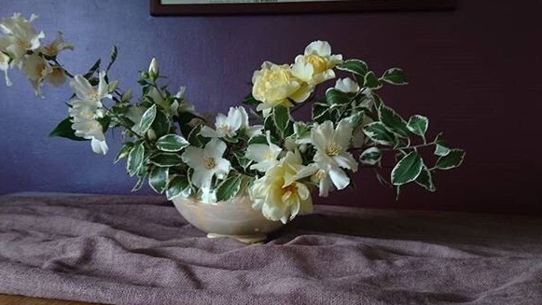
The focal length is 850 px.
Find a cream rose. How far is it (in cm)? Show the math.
Position in the image: (283, 190)
Endpoints: (266, 217), (301, 159)
Apparent size = sqrt((301 - 266)^2 + (217 - 159)^2) = 68 px
True size ≈ 8.1 cm
Distance from the camera = focal length * true size / apparent size = 850 * 8.1 / 68 = 101.2 cm
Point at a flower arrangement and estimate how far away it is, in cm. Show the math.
Position in the image: (243, 132)
Endpoints: (7, 84), (463, 159)
Apparent size = sqrt((463 - 7)^2 + (159 - 84)^2) = 462 px
True size ≈ 58.4 cm
Distance from the camera = focal length * true size / apparent size = 850 * 58.4 / 462 = 107.4 cm
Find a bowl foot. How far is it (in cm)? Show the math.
Position in the image: (242, 238)
Endpoints: (206, 235), (265, 239)
Apparent size = sqrt((265 - 206)^2 + (239 - 235)^2) = 59 px
True size ≈ 8.1 cm
Distance from the camera = focal length * true size / apparent size = 850 * 8.1 / 59 = 116.7 cm
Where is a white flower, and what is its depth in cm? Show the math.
Position in the image: (333, 155)
Endpoints: (327, 194), (331, 121)
Apparent size = sqrt((331 - 327)^2 + (194 - 121)^2) = 73 px
True size ≈ 8.6 cm
Distance from the camera = focal length * true size / apparent size = 850 * 8.6 / 73 = 100.1 cm
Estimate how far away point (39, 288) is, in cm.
97.3
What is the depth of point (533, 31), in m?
1.540
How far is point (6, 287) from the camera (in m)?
0.983
